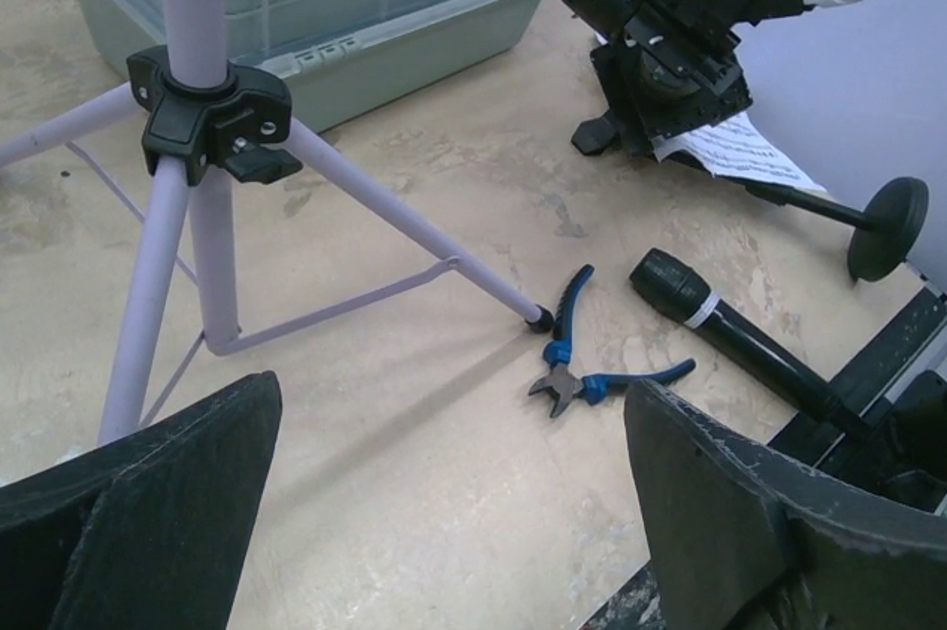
Q1. If the round-based stand near column 882, row 242 is the target, which direction of camera turn would correct the aim, left or right?
A1. right

Q2. Could the gripper sweep through the whole left half of the photo and hit the black microphone?
A2. no

Q3. If this photo were rotated 360 degrees, which side would the black microphone be on, left or right?
A3. right

